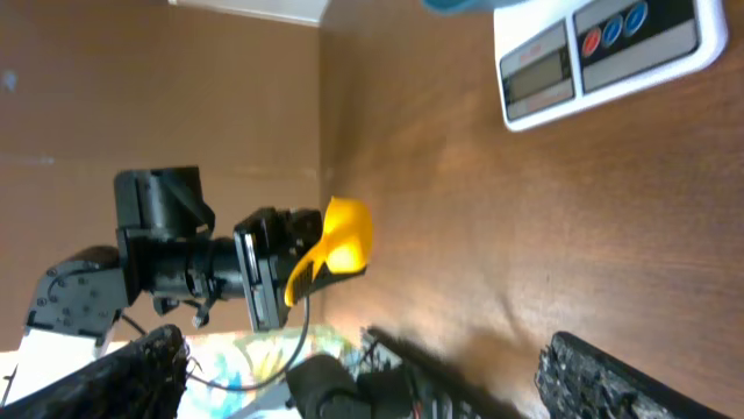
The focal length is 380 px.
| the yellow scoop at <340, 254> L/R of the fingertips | left |
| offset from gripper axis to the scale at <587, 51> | 145 millimetres right, then 63 millimetres up |
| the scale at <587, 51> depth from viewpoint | 250 millimetres |
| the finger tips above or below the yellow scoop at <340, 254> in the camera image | below |
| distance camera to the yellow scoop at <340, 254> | 307 millimetres |
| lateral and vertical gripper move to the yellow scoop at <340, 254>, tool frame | 24 millimetres left, then 90 millimetres down |
